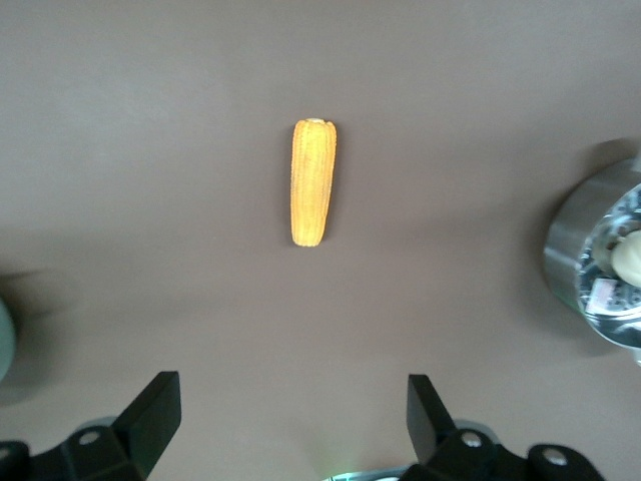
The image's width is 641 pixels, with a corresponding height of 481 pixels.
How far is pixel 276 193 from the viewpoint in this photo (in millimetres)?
509

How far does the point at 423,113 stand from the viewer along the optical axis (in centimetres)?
47.7

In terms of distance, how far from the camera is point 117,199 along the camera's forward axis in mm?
510

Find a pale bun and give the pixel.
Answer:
(628, 257)

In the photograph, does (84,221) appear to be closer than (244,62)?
No

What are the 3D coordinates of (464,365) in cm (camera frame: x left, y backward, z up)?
(-22.0, -60.2, -19.2)

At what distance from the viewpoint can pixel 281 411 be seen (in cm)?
62.9

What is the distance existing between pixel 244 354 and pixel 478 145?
44.4cm

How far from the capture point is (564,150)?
0.49m

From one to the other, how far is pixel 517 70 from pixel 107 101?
19.60 inches

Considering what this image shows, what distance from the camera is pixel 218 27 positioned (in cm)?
44.4

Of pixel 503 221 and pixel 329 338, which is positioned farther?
pixel 329 338

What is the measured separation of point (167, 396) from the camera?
5.45 inches

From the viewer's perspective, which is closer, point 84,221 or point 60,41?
point 60,41

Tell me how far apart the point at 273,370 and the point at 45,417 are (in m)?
0.39

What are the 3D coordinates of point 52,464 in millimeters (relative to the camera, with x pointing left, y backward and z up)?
(71, -101, -59)

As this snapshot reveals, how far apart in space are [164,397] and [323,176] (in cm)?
35.2

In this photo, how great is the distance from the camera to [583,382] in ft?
2.01
